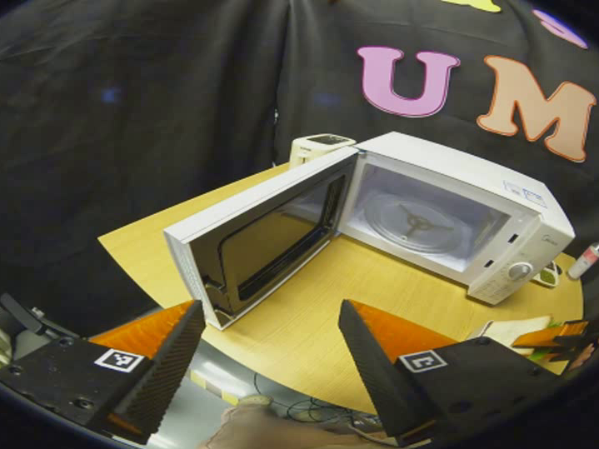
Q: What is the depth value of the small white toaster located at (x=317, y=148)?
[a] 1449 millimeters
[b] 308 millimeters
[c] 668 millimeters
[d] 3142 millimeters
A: c
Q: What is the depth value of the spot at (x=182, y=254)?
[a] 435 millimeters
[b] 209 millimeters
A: b
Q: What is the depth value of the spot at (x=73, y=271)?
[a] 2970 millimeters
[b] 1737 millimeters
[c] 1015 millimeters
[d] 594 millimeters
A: d
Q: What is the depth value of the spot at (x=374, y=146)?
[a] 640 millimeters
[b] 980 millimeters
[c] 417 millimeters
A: c
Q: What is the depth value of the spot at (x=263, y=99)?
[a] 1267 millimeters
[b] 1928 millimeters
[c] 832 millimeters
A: c
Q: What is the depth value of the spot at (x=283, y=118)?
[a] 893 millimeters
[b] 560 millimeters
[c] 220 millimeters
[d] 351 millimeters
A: a
